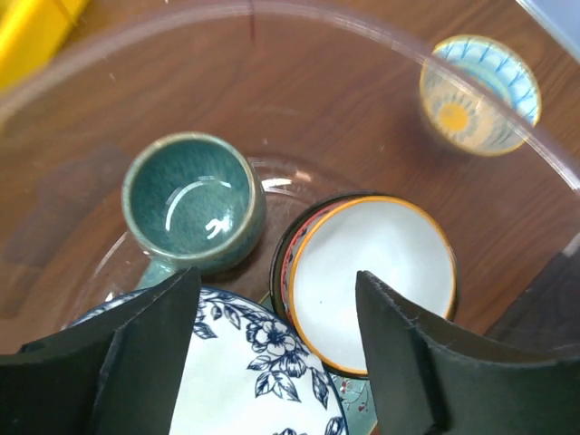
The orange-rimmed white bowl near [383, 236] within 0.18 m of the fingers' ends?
yes

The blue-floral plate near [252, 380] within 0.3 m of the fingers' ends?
yes

